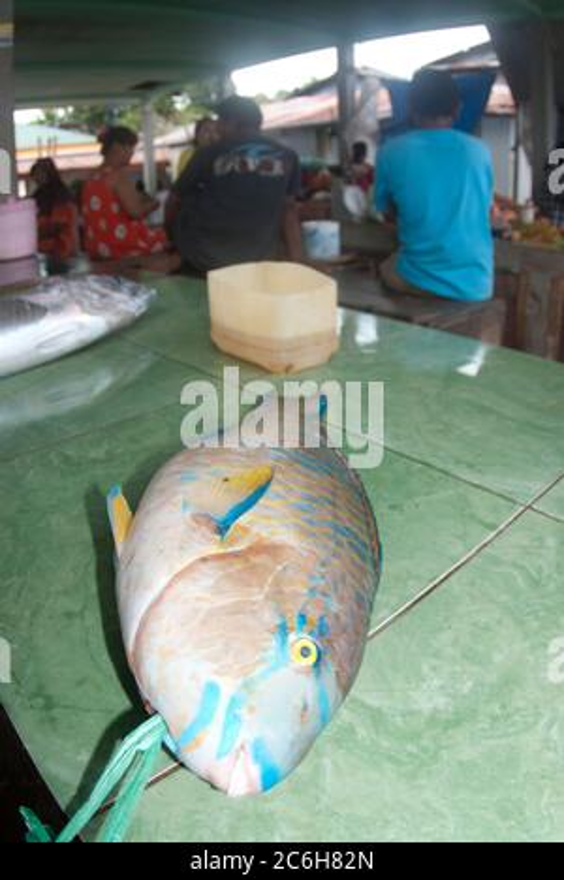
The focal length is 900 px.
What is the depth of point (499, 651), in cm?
127.3
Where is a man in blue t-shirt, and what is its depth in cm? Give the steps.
Position in the image: (438, 200)
Edge pixels: (427, 70), (446, 298)
Size in the image = √((446 - 427)² + (298 - 70)²) = 229 px
True size ≈ 84.0 cm
Distance from the camera = focal length · true size / size in the image = 900 · 84.0 / 229 = 330.1 cm
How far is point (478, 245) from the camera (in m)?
3.320
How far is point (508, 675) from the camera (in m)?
1.239
